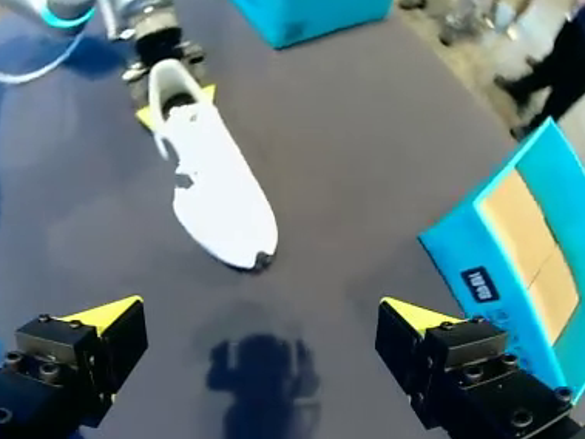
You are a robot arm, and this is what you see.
<question>Give me the range from the camera to pixel (x=414, y=48). In cm, please.</question>
<answer>59.6 centimetres</answer>
<question>which is deeper the box at (x=536, y=254) or pixel (x=8, y=286)</question>
<answer>the box at (x=536, y=254)</answer>
<question>I'm checking: pixel (x=331, y=249) further than 70 centimetres from the camera? Return a boolean.</question>
<answer>false</answer>
<question>Range to the shoe at (x=210, y=169) in cm?</question>
<answer>36.6 centimetres</answer>
